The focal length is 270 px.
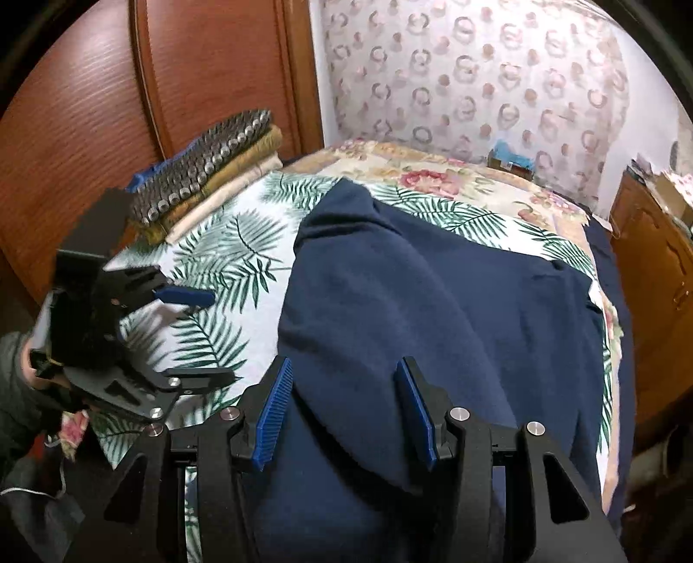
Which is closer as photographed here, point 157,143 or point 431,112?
point 157,143

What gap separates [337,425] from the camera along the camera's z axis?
11.2 centimetres

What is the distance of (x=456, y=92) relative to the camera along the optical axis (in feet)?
4.683

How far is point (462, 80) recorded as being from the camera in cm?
133.3

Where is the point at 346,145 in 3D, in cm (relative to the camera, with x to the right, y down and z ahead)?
(0.3, -90.5, 144.3)

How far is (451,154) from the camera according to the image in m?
1.800

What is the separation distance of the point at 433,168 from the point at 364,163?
344mm

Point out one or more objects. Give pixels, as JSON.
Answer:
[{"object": "dark navy knit garment", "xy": [433, 312]}]

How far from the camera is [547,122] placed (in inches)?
46.49

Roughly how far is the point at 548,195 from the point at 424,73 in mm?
1302

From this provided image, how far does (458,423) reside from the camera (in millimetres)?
69

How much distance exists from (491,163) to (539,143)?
445 millimetres

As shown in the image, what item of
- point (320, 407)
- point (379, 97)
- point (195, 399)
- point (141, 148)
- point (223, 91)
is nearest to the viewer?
point (320, 407)

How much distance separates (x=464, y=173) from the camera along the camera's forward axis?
114.5cm

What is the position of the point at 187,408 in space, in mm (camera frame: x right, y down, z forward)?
(-104, 73, 146)

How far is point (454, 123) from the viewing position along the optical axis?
5.288ft

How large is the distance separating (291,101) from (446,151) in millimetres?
1286

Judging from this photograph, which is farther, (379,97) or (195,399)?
(379,97)
